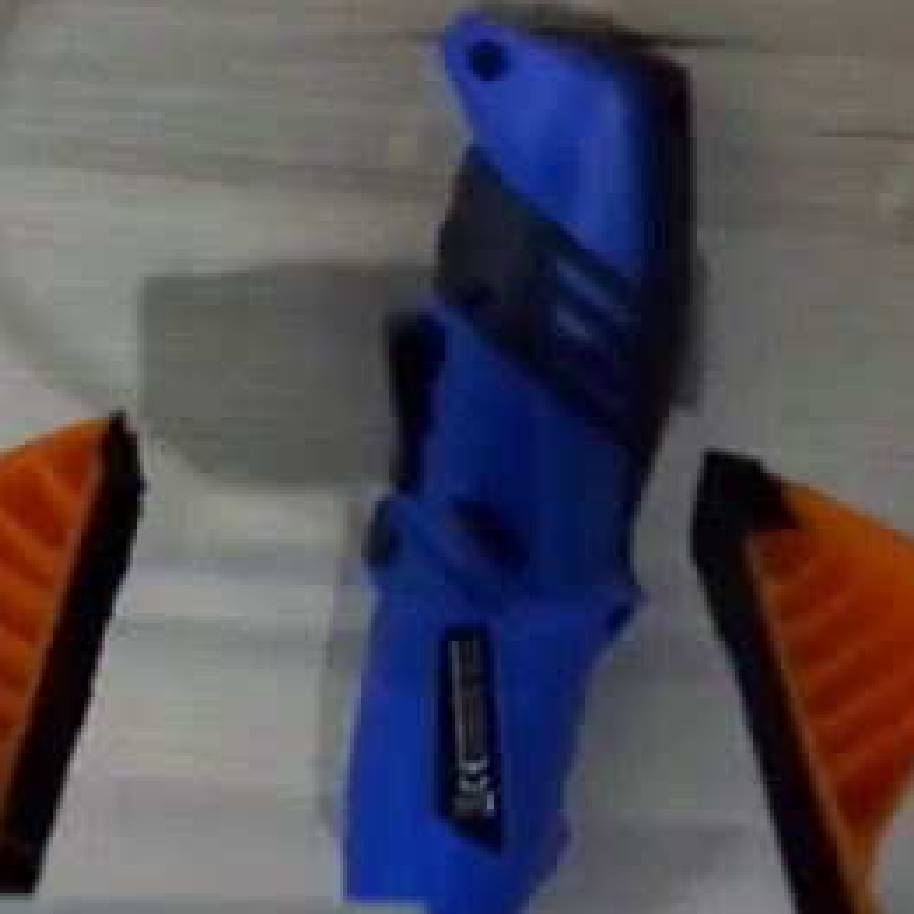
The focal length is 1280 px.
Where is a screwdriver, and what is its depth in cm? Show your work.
Location: (516, 520)
Edges: (393, 476), (635, 516)
Size in pixels = √((635 − 393)² + (516 − 476)²) = 245 px
Real size ≈ 4.6 cm
Distance from the camera = focal length × real size / size in pixels = 1280 × 4.6 / 245 = 24.0 cm
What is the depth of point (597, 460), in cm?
23.2
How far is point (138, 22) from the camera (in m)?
0.242
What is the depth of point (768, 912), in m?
0.315
